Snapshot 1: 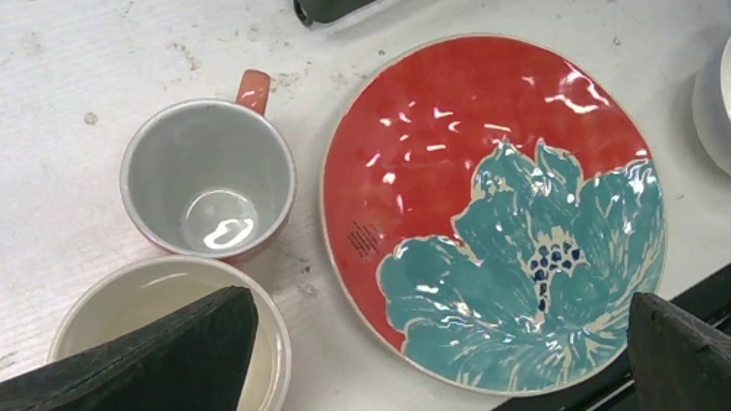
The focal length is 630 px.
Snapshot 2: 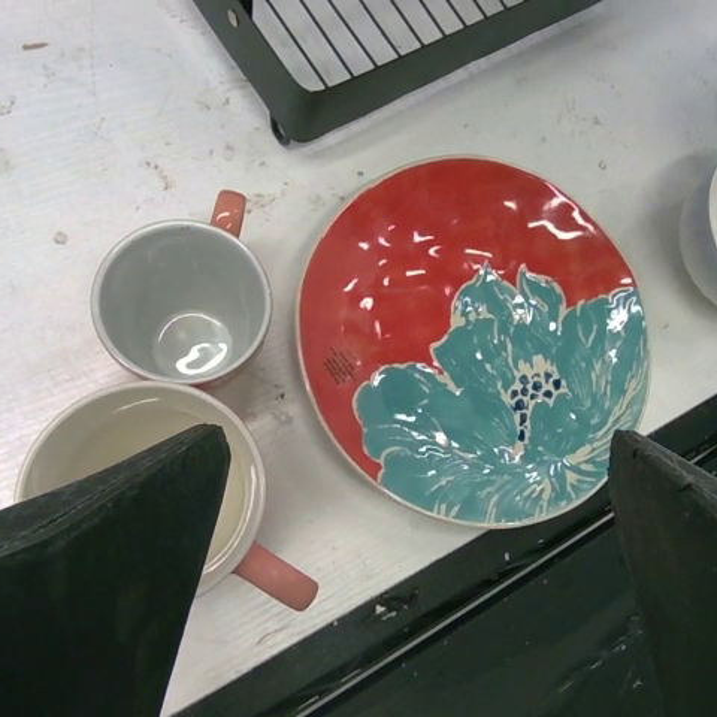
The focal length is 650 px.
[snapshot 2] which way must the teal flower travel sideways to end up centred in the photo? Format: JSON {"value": "left"}
